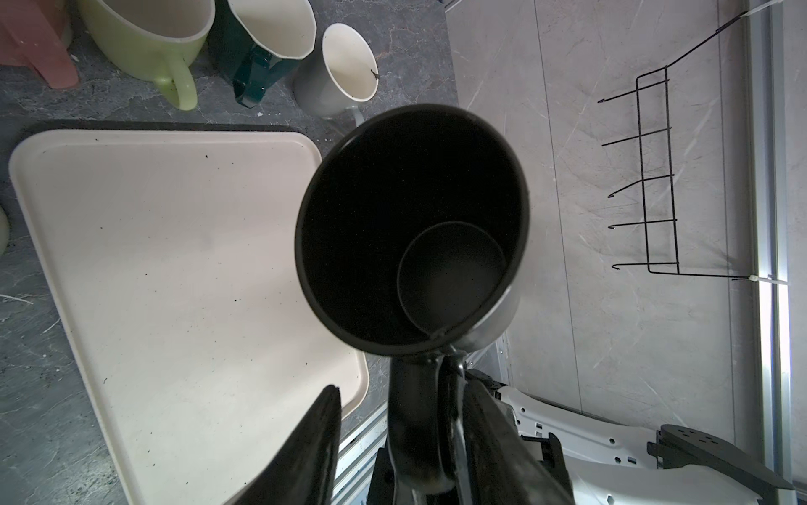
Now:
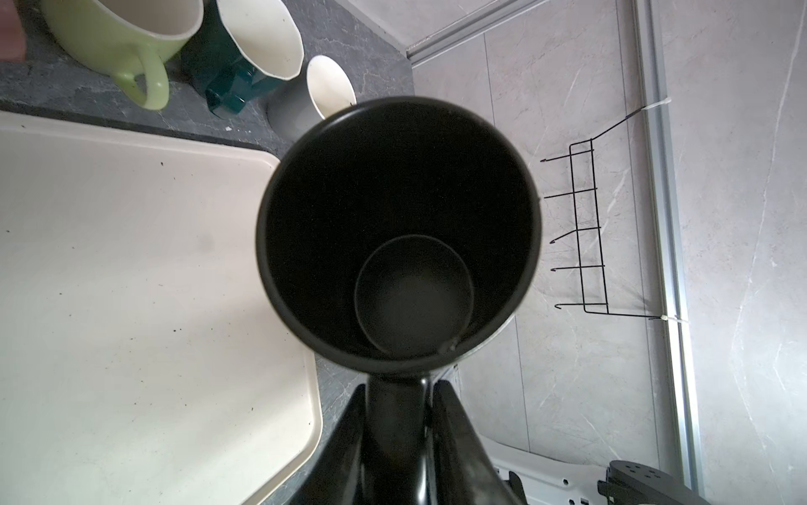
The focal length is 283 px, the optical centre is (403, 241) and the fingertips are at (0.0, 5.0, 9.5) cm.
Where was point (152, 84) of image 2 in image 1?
[182, 87]
